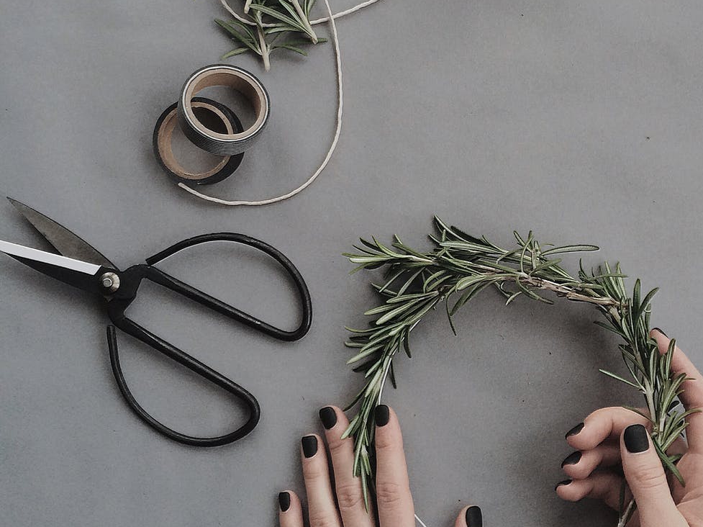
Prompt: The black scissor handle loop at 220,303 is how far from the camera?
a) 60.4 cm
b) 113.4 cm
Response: a)

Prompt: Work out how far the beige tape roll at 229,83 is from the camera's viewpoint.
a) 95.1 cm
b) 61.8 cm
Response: b)

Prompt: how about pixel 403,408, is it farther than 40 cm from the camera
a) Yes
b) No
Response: a)

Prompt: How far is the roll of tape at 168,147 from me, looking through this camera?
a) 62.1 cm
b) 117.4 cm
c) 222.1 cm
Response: a)

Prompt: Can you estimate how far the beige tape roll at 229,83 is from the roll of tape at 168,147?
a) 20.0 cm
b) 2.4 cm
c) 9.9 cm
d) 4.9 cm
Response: d)

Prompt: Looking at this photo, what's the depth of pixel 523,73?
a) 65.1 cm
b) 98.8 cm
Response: a)

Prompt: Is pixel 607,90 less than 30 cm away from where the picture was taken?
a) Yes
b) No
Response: b)

